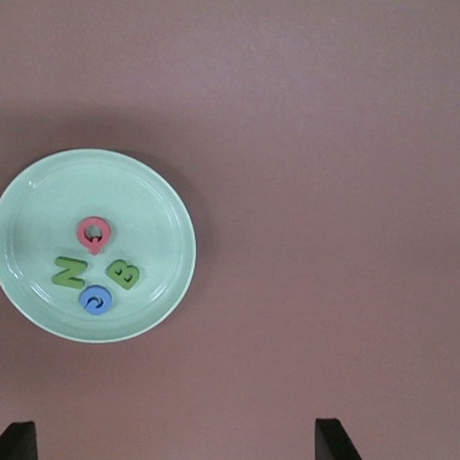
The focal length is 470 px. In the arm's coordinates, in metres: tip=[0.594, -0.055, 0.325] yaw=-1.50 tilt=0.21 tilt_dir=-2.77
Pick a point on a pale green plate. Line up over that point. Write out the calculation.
Pale green plate: at (71, 186)
Going straight down, the gripper lands at: (172, 216)
Gap right in the picture ~ -0.097 m
Gap up in the picture ~ 0.031 m
Picture right, in the arm's axes = (cos(yaw), sin(yaw)) = (cos(-1.50), sin(-1.50)) = (0.071, -0.997)
Picture up, in the arm's axes = (-sin(yaw), cos(yaw)) = (0.997, 0.071)
Move = gap right * picture right + gap up * picture up = -0.097 * (0.071, -0.997) + 0.031 * (0.997, 0.071) = (0.024, 0.099) m
Target = tip + move = (0.594, -0.055) + (0.024, 0.099) = (0.618, 0.044) m
Distance to move = sqrt(0.024**2 + 0.099**2) = 0.102 m
Lined up already (within 0.02 m)? 0.102 >= 0.02, so no
